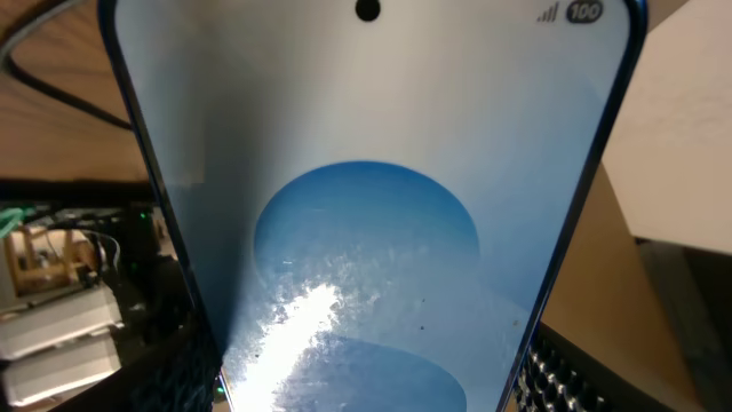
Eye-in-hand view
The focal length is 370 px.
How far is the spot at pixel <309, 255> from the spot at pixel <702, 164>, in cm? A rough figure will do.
72 cm

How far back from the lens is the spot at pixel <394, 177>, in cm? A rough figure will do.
7 cm

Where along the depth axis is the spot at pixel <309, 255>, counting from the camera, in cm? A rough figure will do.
8 cm

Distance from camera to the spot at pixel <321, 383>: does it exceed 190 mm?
no

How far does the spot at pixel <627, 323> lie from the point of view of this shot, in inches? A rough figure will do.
33 in

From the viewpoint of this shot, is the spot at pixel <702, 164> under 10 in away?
no

